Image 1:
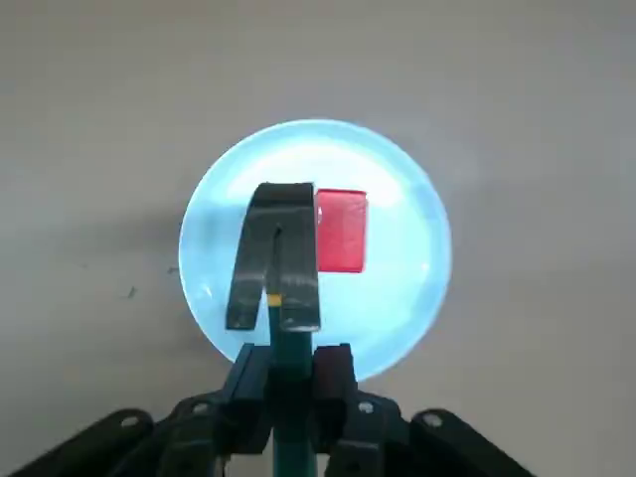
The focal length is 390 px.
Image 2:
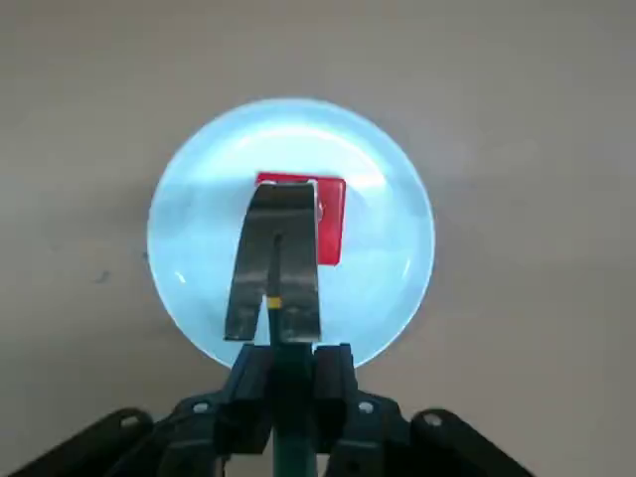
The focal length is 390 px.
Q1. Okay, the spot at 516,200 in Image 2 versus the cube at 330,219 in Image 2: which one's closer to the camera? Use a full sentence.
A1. Looking at the spot at 516,200 in Image 2 and the cube at 330,219 in Image 2, the camera sits closer to the cube at 330,219 in Image 2.

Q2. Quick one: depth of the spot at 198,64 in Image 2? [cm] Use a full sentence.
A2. Measured from the camera, the spot at 198,64 in Image 2 is 25.1 cm away.

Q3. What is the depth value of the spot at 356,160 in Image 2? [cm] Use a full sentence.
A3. The z-distance from the camera to the spot at 356,160 in Image 2 is 25.9 cm.

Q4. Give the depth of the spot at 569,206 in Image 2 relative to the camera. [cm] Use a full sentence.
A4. The z-distance from the camera to the spot at 569,206 in Image 2 is 27.1 cm.

